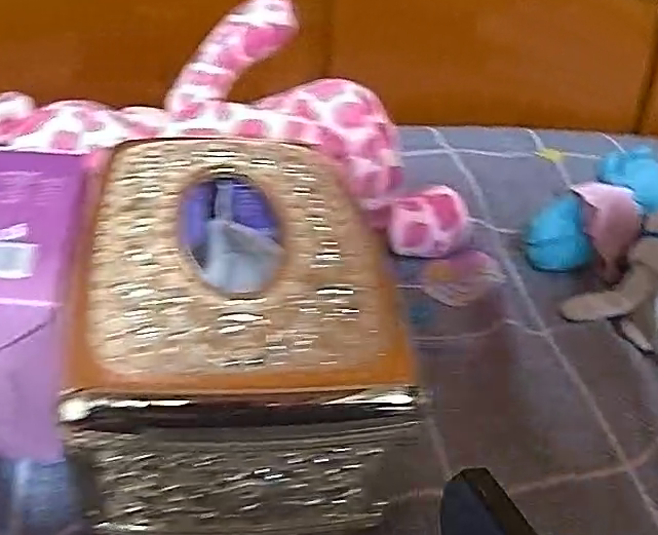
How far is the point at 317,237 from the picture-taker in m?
0.236

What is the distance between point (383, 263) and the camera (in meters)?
0.239

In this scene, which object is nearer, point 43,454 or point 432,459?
point 43,454

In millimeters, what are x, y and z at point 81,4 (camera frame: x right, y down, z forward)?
(-196, -221, 461)

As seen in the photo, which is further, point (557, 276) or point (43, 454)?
point (557, 276)

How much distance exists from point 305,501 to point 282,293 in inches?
2.84

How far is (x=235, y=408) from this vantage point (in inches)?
6.91

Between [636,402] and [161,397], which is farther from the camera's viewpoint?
[636,402]

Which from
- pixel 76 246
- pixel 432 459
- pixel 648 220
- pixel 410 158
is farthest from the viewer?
pixel 410 158

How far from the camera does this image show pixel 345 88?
0.337 metres

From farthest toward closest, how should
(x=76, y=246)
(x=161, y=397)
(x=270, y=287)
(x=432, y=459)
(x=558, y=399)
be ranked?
(x=558, y=399) > (x=432, y=459) > (x=76, y=246) > (x=270, y=287) > (x=161, y=397)

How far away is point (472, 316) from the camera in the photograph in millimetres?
373

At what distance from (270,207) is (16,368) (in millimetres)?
118

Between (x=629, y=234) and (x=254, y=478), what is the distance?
1.109ft

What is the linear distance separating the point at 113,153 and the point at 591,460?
0.915 feet

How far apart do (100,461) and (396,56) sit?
477 millimetres

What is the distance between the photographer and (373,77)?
56.5 centimetres

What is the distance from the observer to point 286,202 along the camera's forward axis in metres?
0.252

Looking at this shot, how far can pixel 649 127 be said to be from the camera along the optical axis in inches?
26.04

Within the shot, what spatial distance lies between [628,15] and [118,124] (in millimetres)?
531

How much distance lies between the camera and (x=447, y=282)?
1.298 ft

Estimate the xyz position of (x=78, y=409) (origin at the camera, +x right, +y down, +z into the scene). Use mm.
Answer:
(-71, 41, 168)

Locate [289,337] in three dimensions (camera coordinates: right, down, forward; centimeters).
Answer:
(-1.2, 2.1, 19.4)
